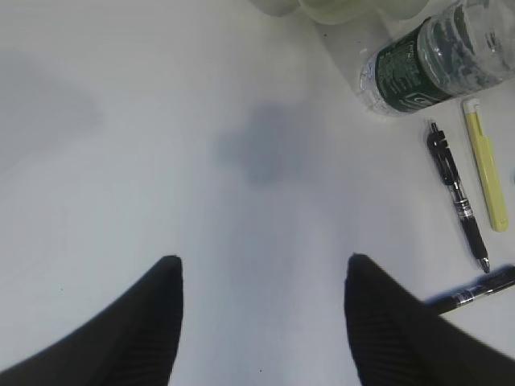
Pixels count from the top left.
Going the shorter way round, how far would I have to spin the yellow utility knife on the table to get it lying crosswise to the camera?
About 75 degrees.

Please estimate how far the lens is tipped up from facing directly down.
About 16 degrees.

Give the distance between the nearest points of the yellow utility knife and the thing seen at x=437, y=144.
About 1.9 centimetres.

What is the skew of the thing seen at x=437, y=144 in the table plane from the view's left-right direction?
About 66 degrees.

